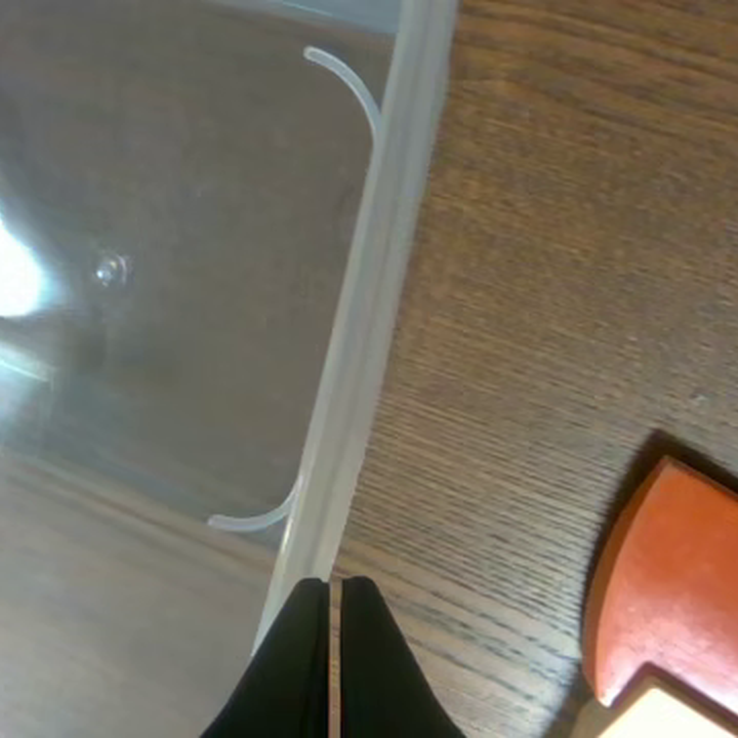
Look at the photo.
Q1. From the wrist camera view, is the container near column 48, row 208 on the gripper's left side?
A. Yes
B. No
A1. A

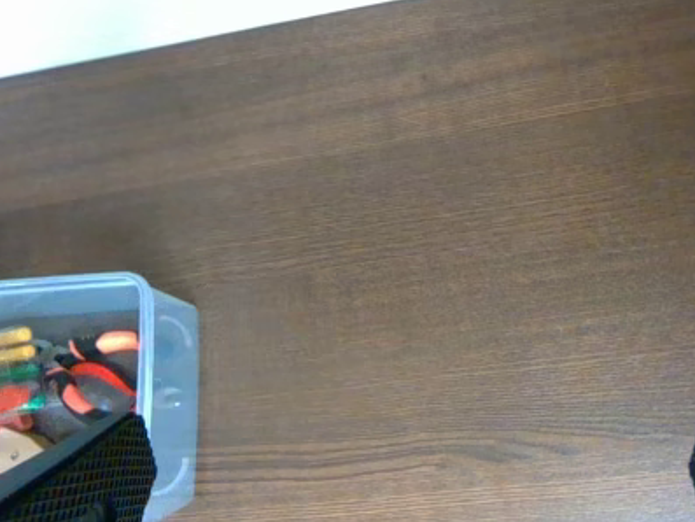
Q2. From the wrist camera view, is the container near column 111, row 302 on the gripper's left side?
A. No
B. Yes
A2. B

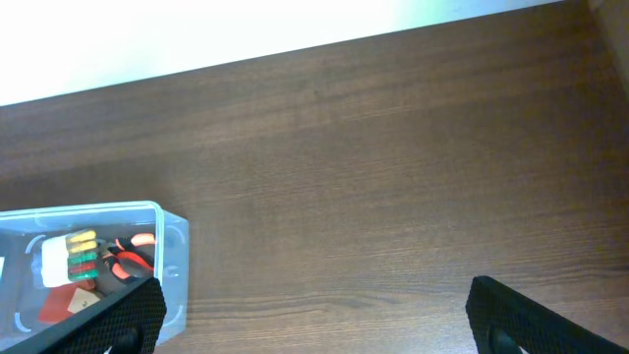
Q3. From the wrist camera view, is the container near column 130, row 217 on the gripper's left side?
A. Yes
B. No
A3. A

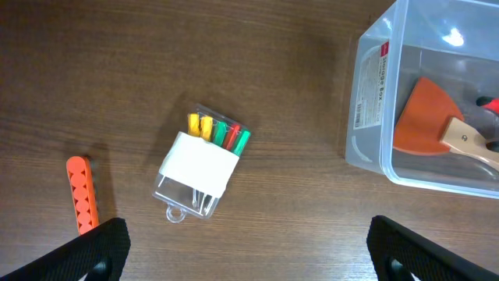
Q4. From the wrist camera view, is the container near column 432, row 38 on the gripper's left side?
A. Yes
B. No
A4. B

